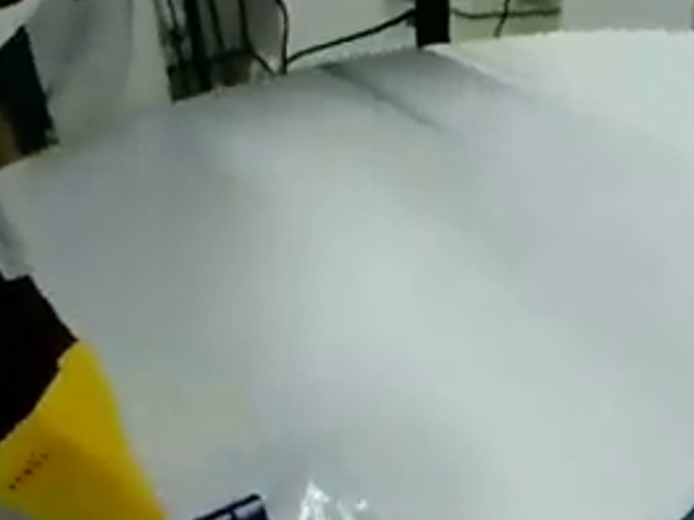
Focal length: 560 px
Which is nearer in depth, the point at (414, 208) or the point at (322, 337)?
The point at (322, 337)
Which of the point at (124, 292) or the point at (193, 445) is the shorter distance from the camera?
The point at (193, 445)
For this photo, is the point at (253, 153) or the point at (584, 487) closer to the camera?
The point at (584, 487)
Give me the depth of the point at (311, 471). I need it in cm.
14.6cm
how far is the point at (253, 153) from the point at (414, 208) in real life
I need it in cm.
10.3cm
